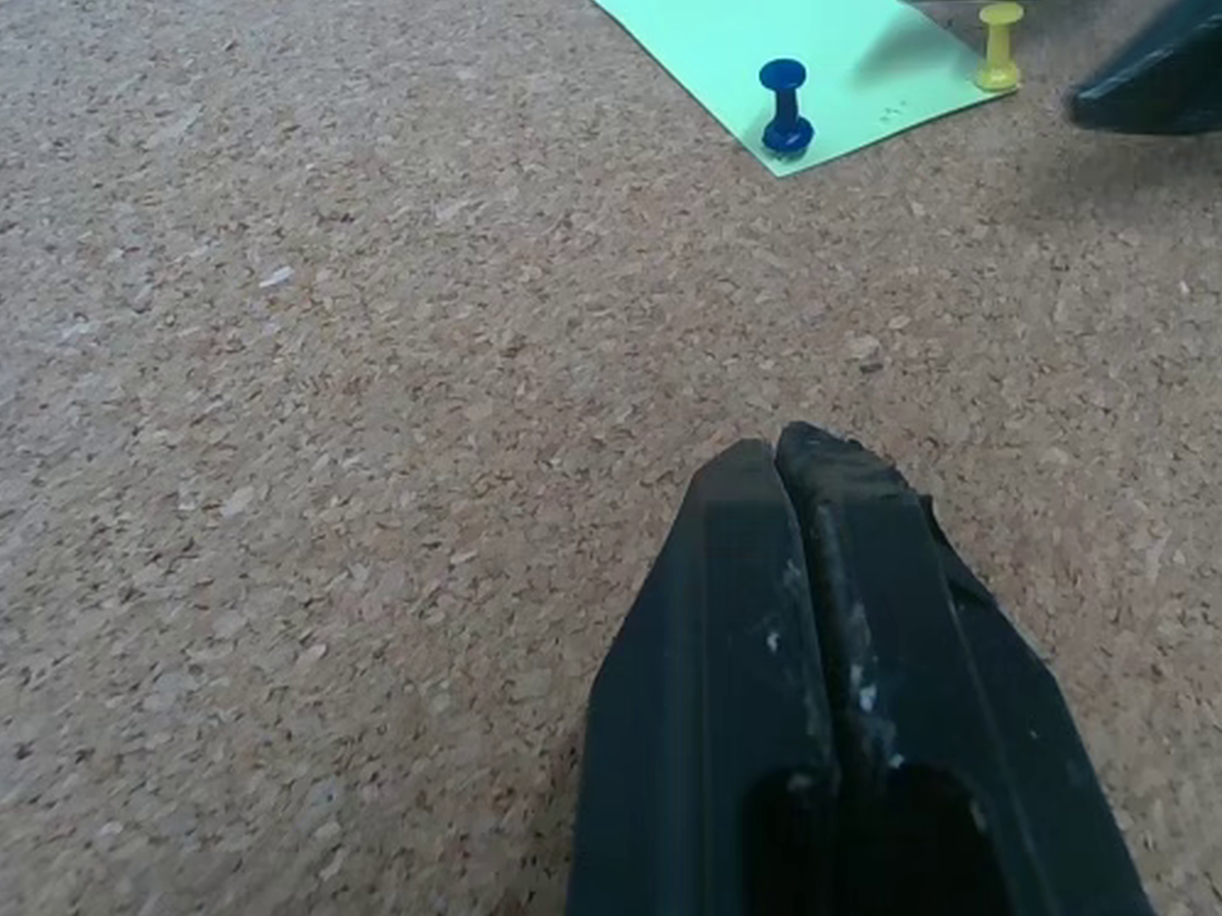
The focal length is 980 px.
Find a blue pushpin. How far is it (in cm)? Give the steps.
Pixel: (782, 106)
Endpoints: (784, 59), (788, 155)
Apparent span = sqrt((788 - 784)^2 + (155 - 59)^2) = 96 px
Actual span ≈ 1.4 cm
Distance from the camera = focal length * actual span / apparent span = 980 * 1.4 / 96 = 14.3 cm
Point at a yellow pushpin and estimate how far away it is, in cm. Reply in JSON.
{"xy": [997, 42], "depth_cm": 15.7}
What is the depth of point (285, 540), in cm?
10.2
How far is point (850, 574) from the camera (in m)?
0.069
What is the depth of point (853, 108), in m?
0.158
